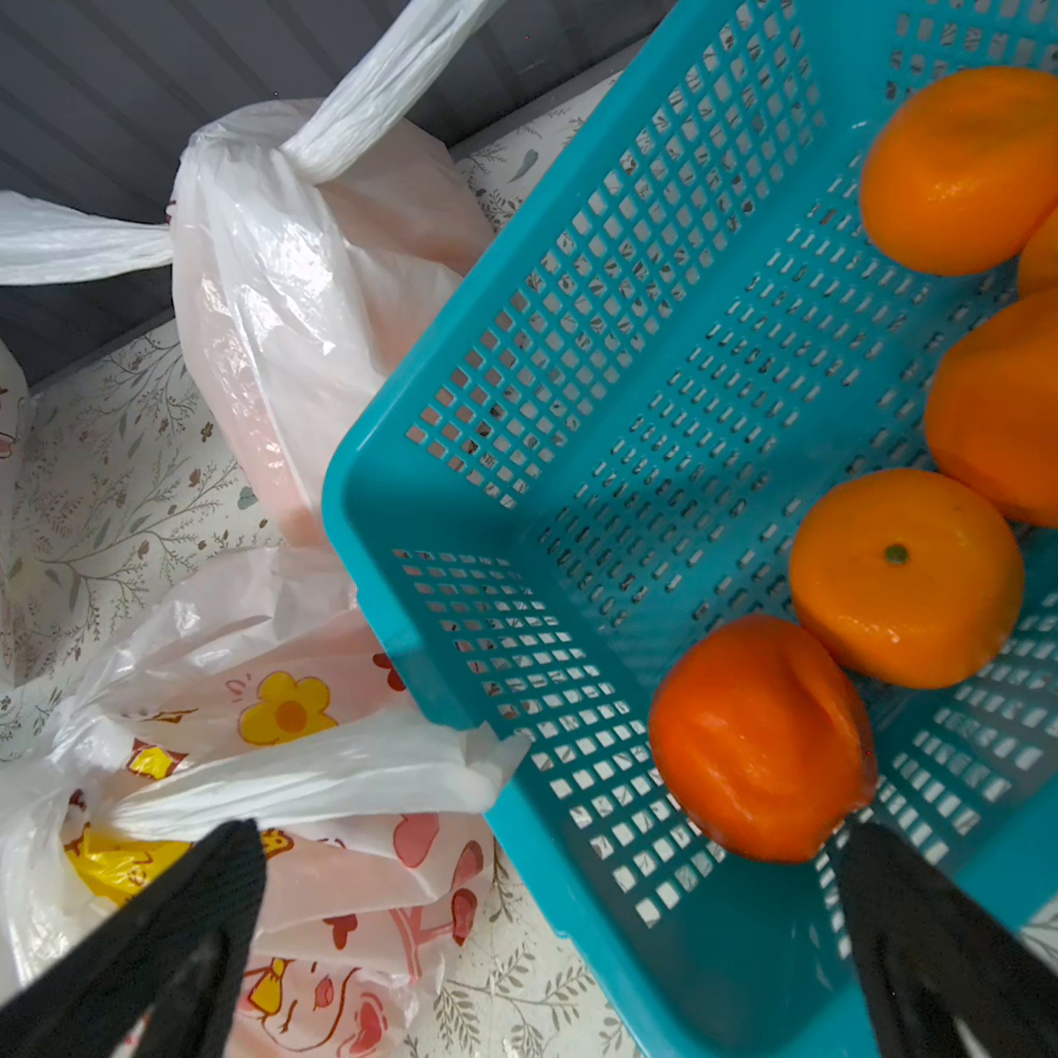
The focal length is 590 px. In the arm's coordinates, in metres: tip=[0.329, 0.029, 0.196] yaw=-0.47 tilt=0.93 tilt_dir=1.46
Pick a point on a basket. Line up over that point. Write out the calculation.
Basket: at (562, 367)
Where the gripper would land: (714, 817)
Gap right in the picture ≈ -0.060 m
Gap up in the picture ≈ 0.187 m
Picture right, in the arm's axes = (cos(yaw), sin(yaw)) = (cos(-0.47), sin(-0.47)) = (0.892, -0.453)
Picture up, in the arm's axes = (-sin(yaw), cos(yaw)) = (0.453, 0.892)
Move = gap right × picture right + gap up × picture up = -0.060 × (0.892, -0.453) + 0.187 × (0.453, 0.892) = (0.031, 0.194) m
Target = tip + move = (0.329, 0.029) + (0.031, 0.194) = (0.360, 0.223) m
Length of the move = √(0.031² + 0.194²) = 0.196 m
Lined up before the move (within 0.02 m)? 0.196 ≥ 0.02, so no
